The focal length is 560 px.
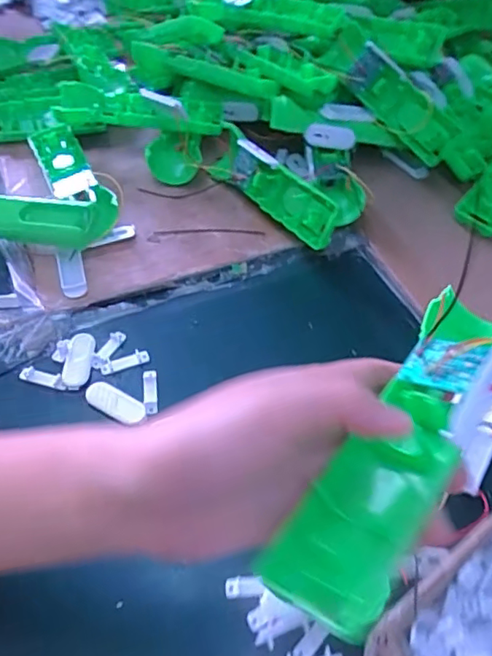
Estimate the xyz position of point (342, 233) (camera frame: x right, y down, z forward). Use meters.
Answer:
(0.090, -0.087, 0.525)

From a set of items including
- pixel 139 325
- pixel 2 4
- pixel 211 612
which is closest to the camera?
pixel 211 612

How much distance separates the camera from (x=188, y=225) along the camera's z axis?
52.3cm

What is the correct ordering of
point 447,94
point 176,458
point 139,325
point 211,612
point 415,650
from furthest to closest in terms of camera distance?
point 447,94
point 139,325
point 211,612
point 415,650
point 176,458

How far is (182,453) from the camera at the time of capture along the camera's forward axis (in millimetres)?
192

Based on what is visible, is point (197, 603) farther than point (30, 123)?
No

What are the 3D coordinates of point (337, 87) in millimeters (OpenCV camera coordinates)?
(92, -242, 577)

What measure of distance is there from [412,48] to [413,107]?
89mm

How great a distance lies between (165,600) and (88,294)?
0.792ft

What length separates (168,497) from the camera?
0.194 m

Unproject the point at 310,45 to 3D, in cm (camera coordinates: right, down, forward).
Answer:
(7.0, -30.4, 62.3)

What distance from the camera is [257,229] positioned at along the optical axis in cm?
52.4

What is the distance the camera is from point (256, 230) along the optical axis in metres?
0.522

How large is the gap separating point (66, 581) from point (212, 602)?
0.327 ft

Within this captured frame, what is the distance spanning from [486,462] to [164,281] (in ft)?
0.944

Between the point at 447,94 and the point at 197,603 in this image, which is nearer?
the point at 197,603

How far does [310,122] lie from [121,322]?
0.282 m

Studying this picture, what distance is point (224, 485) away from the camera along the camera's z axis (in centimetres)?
19.5

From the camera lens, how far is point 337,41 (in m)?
0.602

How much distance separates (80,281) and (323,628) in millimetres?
317

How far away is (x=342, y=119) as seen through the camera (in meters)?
0.569

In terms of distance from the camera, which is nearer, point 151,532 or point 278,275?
point 151,532

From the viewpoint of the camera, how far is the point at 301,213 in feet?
1.651
